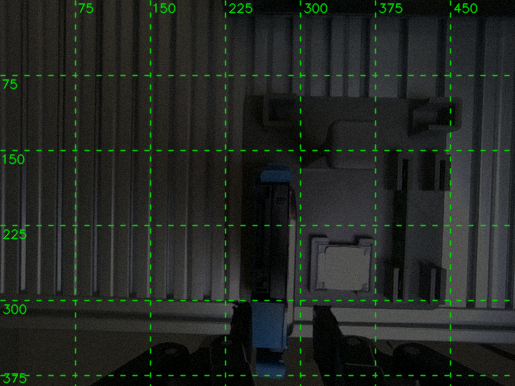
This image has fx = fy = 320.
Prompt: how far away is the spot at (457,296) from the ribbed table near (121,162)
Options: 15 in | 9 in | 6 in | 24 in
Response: 15 in

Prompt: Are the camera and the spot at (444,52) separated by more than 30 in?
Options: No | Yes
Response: No

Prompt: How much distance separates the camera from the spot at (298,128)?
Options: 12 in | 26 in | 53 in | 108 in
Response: 12 in

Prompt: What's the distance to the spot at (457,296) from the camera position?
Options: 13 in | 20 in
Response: 13 in

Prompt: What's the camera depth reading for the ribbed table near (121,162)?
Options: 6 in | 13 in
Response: 13 in

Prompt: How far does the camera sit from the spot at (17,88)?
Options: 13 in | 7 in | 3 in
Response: 13 in

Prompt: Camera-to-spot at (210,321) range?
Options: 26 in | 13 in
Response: 13 in

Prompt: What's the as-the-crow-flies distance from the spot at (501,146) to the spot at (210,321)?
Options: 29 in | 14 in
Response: 14 in

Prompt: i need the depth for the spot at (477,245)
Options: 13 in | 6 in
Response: 13 in

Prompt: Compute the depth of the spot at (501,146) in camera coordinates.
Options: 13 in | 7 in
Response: 13 in

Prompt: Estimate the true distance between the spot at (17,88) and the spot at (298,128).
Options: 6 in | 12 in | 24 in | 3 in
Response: 12 in

